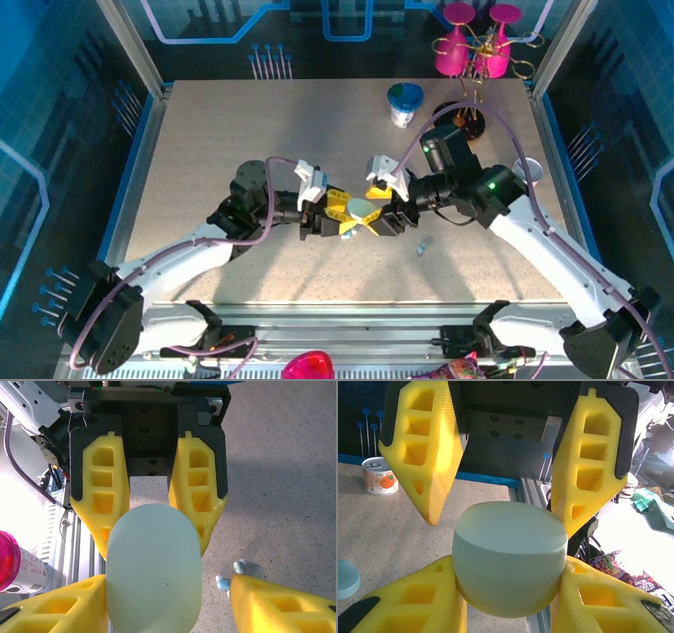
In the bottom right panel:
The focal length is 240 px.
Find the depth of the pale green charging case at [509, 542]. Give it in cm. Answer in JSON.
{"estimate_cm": 6.9}
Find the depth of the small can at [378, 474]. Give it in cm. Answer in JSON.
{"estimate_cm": 51.2}
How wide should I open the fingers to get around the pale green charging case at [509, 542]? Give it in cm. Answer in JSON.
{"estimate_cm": 3.5}
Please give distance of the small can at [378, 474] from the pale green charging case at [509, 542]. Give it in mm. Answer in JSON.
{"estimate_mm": 523}
